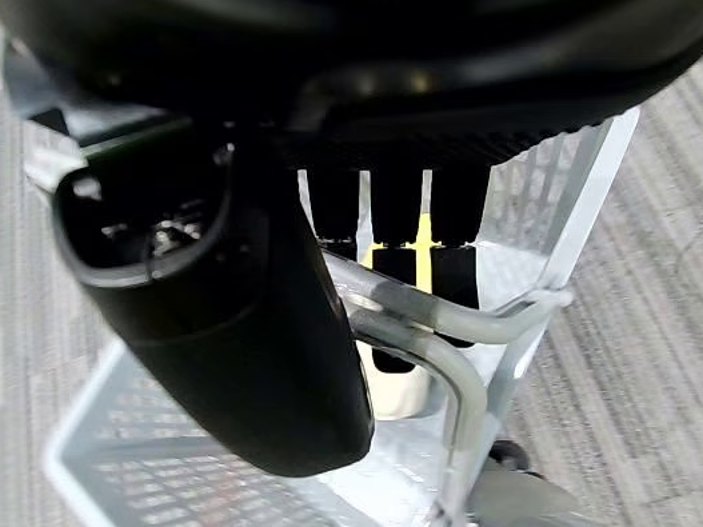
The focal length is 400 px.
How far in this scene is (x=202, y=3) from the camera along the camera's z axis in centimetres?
4.4

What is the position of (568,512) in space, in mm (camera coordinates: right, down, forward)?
(147, 169, 255)

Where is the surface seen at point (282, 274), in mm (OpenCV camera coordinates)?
(-11, 2, 65)

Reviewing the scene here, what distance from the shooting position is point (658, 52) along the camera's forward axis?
0.181ft

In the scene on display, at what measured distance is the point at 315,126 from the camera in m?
0.06

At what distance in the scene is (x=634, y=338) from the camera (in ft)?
1.76

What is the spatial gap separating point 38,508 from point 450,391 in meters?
0.96

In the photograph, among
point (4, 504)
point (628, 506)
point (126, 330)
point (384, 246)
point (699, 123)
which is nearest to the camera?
point (126, 330)

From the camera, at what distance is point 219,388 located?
2.67 inches

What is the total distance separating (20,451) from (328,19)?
108.9cm

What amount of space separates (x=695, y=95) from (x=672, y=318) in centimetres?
35.9

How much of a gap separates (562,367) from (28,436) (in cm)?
100.9

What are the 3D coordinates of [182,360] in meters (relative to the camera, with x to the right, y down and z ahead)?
(-0.027, 0.015, 0.063)

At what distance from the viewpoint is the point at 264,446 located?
80 millimetres

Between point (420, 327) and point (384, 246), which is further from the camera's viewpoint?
point (384, 246)

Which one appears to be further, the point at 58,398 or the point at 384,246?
the point at 58,398

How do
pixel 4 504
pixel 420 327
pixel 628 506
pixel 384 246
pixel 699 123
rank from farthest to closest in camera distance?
1. pixel 4 504
2. pixel 699 123
3. pixel 628 506
4. pixel 384 246
5. pixel 420 327

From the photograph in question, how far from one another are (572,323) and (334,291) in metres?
0.59

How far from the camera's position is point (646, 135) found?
0.62 metres

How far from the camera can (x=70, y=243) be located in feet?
0.19

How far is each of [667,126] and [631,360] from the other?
0.37 m

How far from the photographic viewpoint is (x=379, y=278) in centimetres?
11.1

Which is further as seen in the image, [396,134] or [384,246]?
[384,246]
